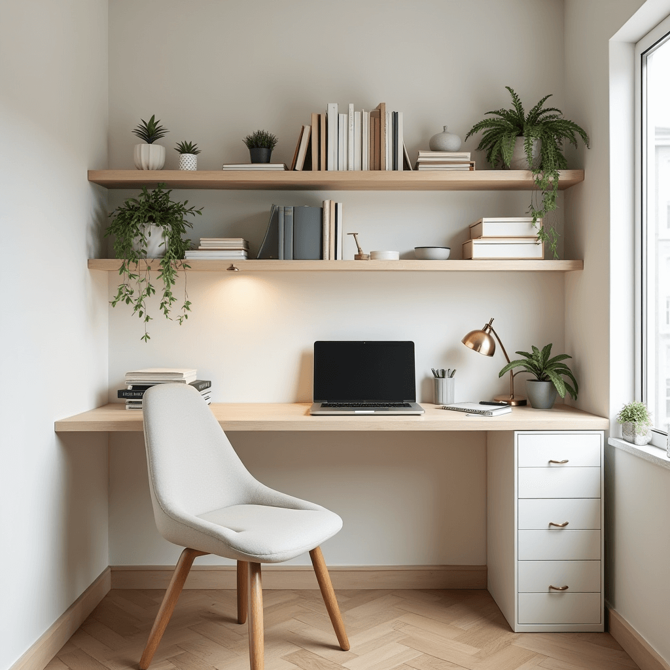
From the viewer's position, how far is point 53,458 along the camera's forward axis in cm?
231

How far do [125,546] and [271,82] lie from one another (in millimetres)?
2238

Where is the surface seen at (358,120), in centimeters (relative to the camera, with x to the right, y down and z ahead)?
(10, -91, 269)

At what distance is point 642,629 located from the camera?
2.19 meters

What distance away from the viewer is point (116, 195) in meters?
2.89

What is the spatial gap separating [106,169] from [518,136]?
184 cm

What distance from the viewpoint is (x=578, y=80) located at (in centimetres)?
273

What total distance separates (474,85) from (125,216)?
167 cm

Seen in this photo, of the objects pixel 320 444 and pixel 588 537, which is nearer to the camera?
pixel 588 537

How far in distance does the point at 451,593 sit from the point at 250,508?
1103mm

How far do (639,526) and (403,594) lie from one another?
1095mm

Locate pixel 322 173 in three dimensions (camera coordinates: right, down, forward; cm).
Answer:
(-5, -67, 262)

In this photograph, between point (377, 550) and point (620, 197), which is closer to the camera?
point (620, 197)

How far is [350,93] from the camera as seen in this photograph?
9.50ft

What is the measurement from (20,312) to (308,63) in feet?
5.59

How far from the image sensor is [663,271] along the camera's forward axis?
2.29 meters

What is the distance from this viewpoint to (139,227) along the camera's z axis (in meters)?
2.64

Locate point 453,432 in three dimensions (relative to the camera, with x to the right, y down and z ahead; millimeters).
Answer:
(551, 450, 2922)

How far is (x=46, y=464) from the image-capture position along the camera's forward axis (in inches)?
88.3

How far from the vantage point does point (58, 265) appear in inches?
92.8

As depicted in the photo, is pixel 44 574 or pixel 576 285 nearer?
pixel 44 574
